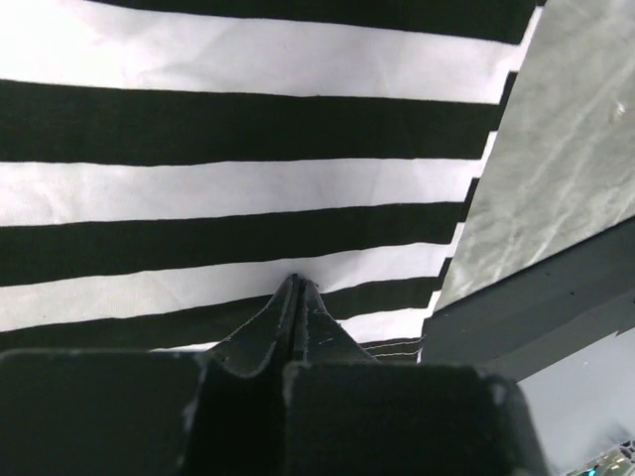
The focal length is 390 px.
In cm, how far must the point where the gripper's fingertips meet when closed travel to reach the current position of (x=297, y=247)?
1.7

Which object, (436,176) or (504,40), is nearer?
(504,40)

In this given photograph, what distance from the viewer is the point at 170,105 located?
10.1 cm

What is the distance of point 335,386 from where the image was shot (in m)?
0.032

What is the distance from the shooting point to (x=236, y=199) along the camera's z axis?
12.3cm

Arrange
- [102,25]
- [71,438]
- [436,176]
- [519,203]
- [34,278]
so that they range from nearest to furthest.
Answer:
[71,438] < [102,25] < [34,278] < [436,176] < [519,203]

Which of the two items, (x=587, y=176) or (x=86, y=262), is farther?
(x=587, y=176)

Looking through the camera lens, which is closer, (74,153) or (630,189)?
(74,153)

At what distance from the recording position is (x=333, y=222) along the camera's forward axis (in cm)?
14.0

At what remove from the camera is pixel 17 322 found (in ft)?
0.406

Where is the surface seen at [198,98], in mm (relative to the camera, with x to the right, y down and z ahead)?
(-31, -38, 103)

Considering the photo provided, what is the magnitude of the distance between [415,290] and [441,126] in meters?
0.076

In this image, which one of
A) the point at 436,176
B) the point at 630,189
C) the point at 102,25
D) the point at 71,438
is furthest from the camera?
the point at 630,189

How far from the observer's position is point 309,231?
13.9 cm

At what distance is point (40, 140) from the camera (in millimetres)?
97

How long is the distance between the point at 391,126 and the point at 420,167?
0.021m

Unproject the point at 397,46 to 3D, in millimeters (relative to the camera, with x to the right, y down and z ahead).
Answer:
(23, -55, 110)

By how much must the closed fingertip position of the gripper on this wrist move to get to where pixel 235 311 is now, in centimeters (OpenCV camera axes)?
(-2.5, 1.0, 0.1)

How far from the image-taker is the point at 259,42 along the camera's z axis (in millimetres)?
99

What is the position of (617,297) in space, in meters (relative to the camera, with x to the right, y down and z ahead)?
(0.198, 0.037, 0.252)

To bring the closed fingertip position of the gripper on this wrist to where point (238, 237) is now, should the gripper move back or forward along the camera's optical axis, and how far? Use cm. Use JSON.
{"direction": "back", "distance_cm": 1.8}

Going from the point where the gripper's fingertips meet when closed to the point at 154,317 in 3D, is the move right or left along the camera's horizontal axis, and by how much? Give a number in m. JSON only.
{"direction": "left", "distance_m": 0.053}

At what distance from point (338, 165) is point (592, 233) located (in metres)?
0.160

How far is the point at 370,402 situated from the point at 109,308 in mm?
126

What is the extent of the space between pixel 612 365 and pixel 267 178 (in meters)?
0.359

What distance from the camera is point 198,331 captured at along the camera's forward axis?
15.0cm

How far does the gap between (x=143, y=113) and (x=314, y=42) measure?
0.049 meters
